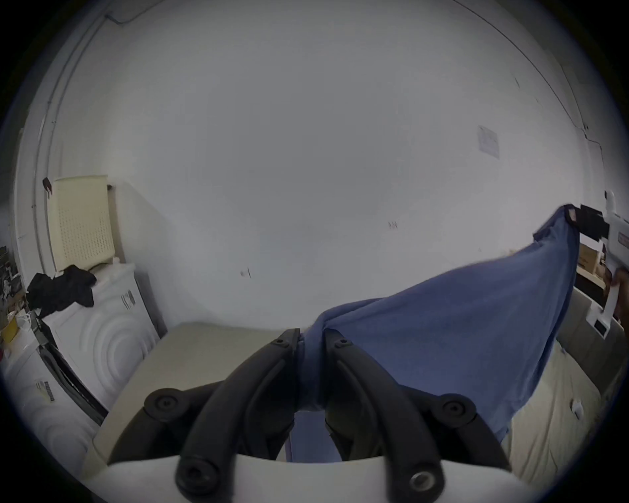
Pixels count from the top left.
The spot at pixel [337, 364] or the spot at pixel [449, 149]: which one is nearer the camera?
the spot at pixel [337, 364]
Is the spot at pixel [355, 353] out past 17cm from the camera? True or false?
false
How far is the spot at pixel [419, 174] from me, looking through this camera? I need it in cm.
68.9cm
